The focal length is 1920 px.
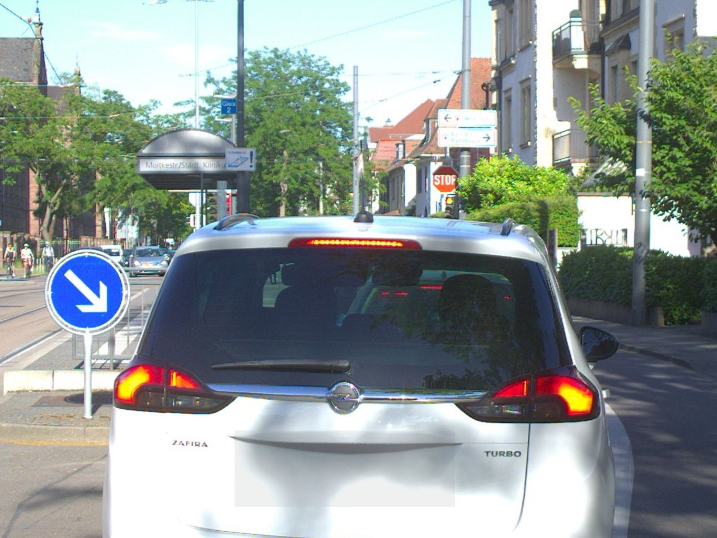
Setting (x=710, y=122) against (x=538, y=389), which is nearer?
(x=538, y=389)

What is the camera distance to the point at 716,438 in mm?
15866

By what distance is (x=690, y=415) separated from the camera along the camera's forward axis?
59.5 feet

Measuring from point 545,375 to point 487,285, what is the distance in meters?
0.37

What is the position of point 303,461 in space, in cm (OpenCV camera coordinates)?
(-18, 64, 638)

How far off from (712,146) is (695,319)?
3113 mm

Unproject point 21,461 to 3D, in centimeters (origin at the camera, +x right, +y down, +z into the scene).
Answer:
(-235, 133, 1332)

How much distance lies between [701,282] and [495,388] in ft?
93.4

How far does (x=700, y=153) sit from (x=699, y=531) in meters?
24.5

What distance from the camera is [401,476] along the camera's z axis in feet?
20.8

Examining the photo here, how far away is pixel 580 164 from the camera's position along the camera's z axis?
2575 inches

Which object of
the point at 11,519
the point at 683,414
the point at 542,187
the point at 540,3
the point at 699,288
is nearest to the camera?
the point at 11,519

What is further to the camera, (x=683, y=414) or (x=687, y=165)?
(x=687, y=165)

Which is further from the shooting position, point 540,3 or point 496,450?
point 540,3

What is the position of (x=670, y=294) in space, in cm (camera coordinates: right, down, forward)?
(559, 46, 3445)

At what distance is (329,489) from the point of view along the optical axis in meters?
6.33

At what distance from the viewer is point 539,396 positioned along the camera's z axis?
246 inches

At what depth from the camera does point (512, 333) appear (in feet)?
20.8

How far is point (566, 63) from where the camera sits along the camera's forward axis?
6692 centimetres

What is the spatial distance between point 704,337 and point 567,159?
3709 centimetres

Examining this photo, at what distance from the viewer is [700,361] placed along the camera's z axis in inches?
1003

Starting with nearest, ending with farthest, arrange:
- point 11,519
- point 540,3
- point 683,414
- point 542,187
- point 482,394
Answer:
1. point 482,394
2. point 11,519
3. point 683,414
4. point 542,187
5. point 540,3

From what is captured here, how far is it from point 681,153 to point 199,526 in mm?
29464
